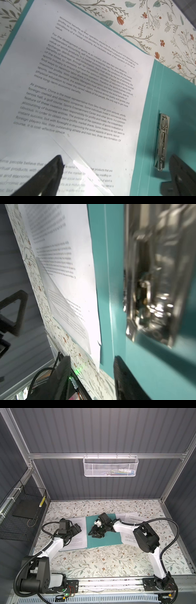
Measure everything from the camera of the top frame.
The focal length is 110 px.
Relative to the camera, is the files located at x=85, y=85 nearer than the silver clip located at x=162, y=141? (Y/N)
Y
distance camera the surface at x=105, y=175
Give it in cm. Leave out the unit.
16.4
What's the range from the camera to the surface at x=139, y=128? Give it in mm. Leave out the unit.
193
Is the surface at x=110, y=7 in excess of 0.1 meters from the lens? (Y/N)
Y
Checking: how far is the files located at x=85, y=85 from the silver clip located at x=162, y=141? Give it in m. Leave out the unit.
0.177
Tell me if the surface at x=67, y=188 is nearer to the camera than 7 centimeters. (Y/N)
N
